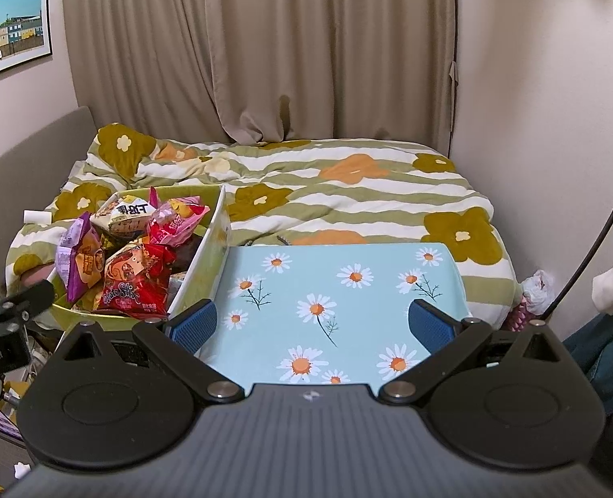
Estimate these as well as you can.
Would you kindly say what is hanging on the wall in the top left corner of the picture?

It is a framed picture that shows buildings.

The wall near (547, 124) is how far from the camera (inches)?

26.7

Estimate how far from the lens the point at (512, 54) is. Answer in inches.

29.5

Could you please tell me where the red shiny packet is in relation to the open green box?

The red shiny packet is inside the open green box.

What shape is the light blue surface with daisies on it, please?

It is roughly rectangular with rounded corners.

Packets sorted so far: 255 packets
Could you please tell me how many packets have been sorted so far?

255 packets

